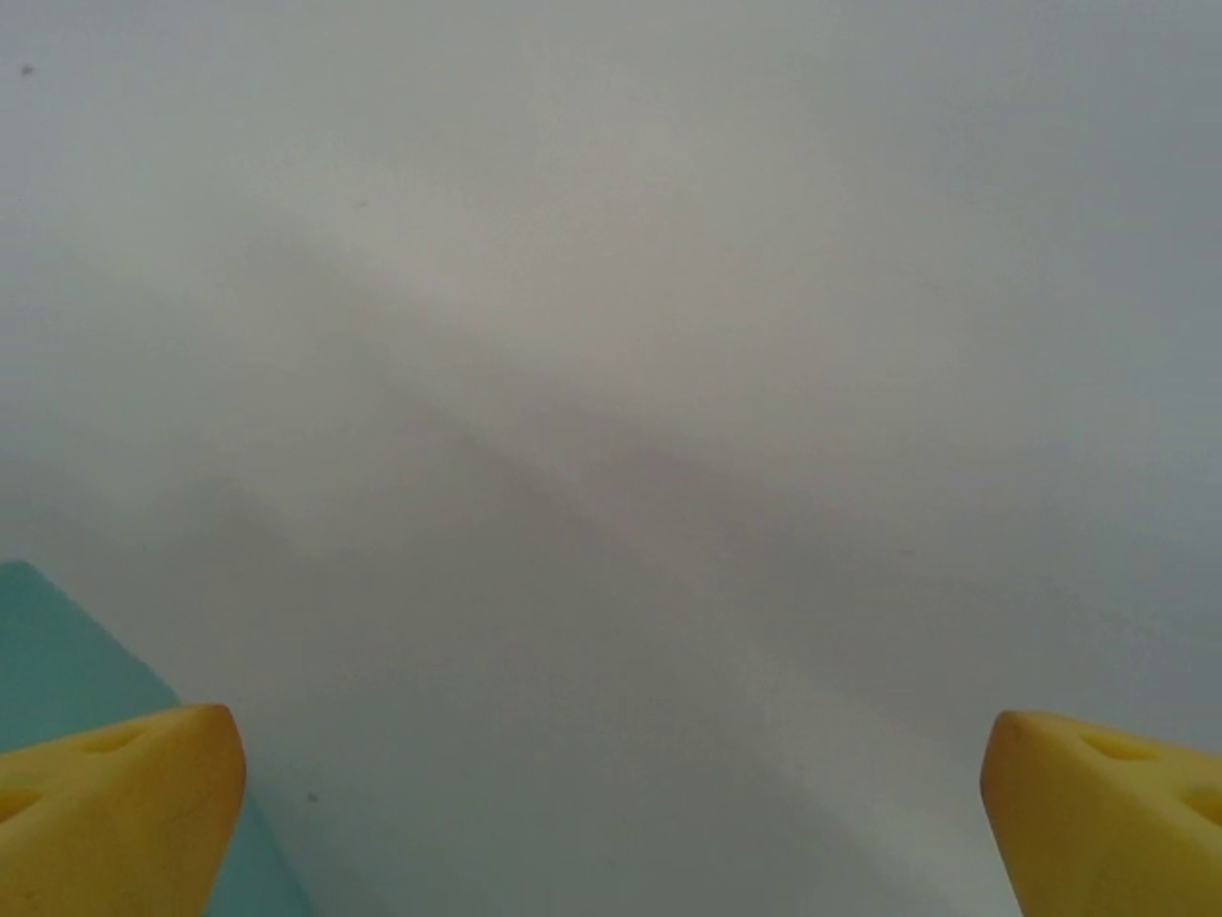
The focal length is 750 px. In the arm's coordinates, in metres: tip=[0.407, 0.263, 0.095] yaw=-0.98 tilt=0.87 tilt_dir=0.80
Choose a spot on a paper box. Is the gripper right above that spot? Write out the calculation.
Paper box: pixel (58, 669)
Where the gripper would land: (707, 752)
Error right in the picture ≈ -0.180 m
Error up in the picture ≈ 0.022 m
Picture right, in the arm's axes = (cos(yaw), sin(yaw)) = (cos(-0.98), sin(-0.98)) = (0.557, -0.830)
Picture up, in the arm's axes = (-sin(yaw), cos(yaw)) = (0.830, 0.557)
Move = error right × picture right + error up × picture up = -0.180 × (0.557, -0.830) + 0.022 × (0.830, 0.557) = (-0.082, 0.162) m
Target = tip + move = (0.407, 0.263) + (-0.082, 0.162) = (0.325, 0.425) m
Length of the move = √((-0.082)² + 0.162²) = 0.182 m
Lined up (within 0.02 m)? 0.182 ≥ 0.02, so no
